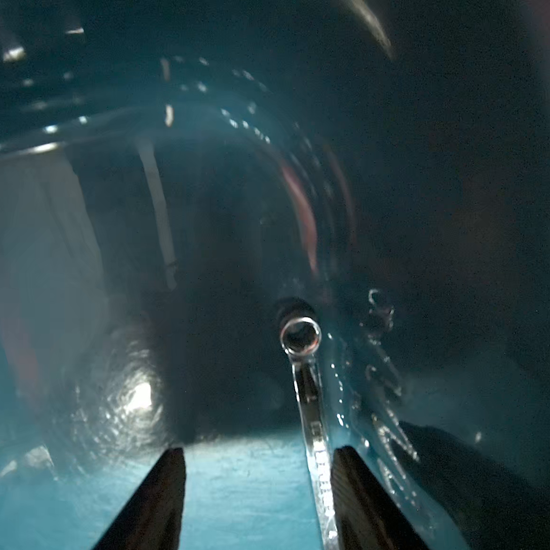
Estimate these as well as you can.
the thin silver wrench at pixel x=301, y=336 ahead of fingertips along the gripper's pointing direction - 2.1cm
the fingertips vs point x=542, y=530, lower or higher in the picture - higher
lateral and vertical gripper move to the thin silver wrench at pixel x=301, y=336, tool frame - right: 1.3cm / up: 2.7cm
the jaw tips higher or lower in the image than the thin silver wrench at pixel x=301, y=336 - lower
